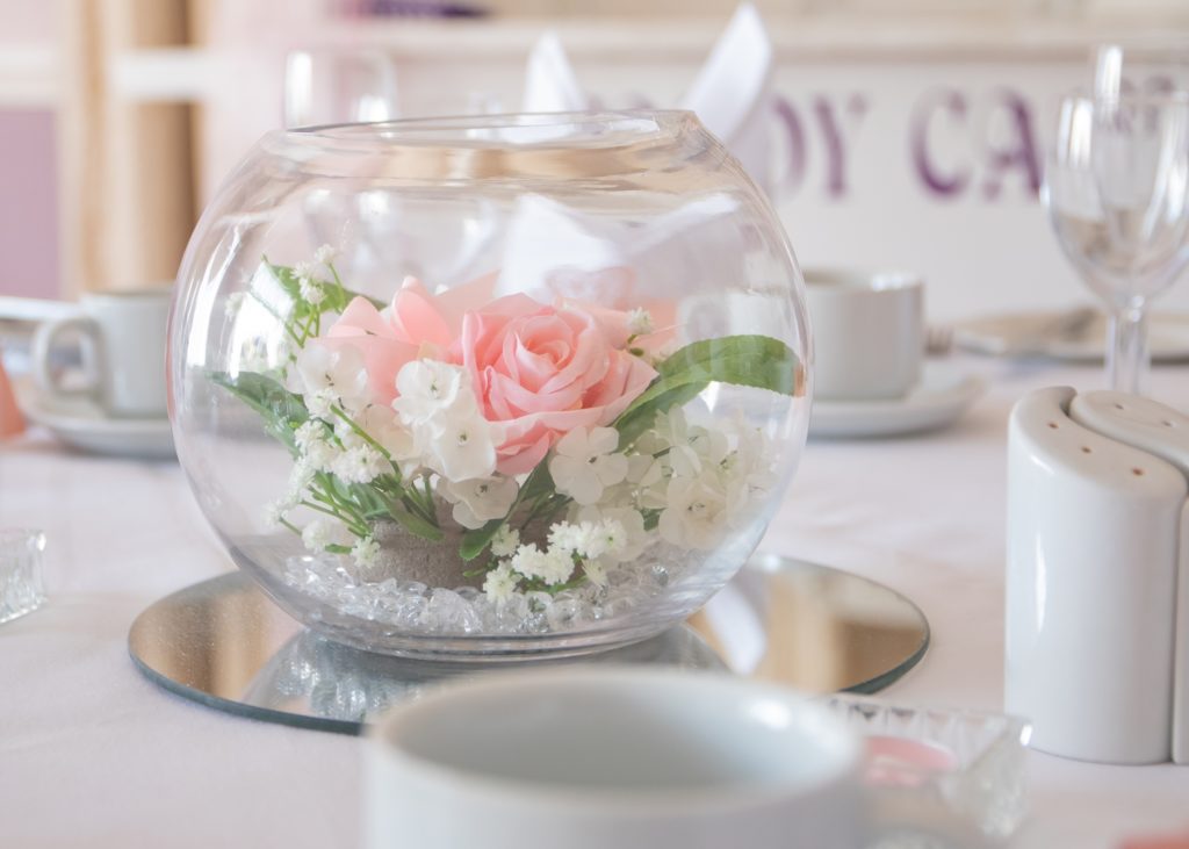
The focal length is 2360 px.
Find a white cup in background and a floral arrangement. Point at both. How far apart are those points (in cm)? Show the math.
White cup in background: at (113, 351), depth ≈ 119.2 cm
Floral arrangement: at (502, 432), depth ≈ 78.0 cm
Offset in the image plane ≈ 21.7 cm
Depth offset = 119.2 - 78.0 = 41.2 cm
Straight-line distance = √(offset in the image plane² + depth offset²) = √(21.7² + 41.2²) = 46.6 cm
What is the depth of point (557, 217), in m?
0.83
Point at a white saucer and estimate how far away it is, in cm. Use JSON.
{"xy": [900, 411], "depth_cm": 120.5}
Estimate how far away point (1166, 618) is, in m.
0.74
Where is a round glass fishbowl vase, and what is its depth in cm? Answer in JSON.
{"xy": [489, 379], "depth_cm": 78.8}
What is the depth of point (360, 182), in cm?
82.1
